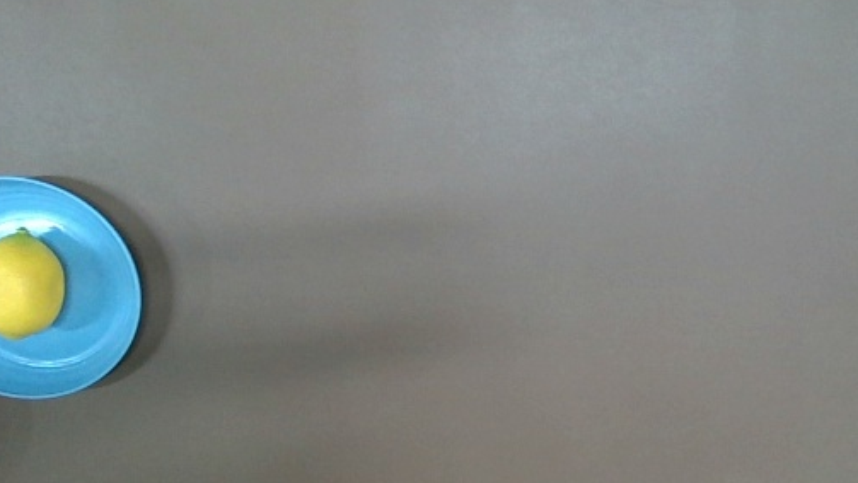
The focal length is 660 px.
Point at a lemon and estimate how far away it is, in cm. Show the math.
Location: (21, 273)
Endpoints: (21, 229), (21, 337)
Apparent size = 337 - 229 = 108 px
Physical size ≈ 9.0 cm
Depth = focal length × physical size / apparent size = 660 × 9.0 / 108 = 55.0 cm
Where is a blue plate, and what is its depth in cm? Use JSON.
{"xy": [63, 359], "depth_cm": 58.9}
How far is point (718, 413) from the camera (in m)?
0.650
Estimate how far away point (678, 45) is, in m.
0.583
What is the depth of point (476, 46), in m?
0.572
